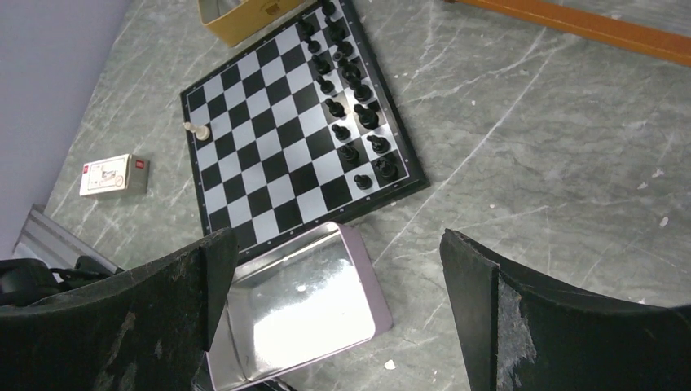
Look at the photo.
- the small carton seen at <234, 18> or the metal tray seen at <305, 303> closer to fingers
- The metal tray.
- Relative to where the hand is now, is the board seen at <272, 171> left or right?
- Left.
- How far forward must the end effector still travel before its fingertips draw level with the board seen at <272, 171>?
- 21.1 centimetres.
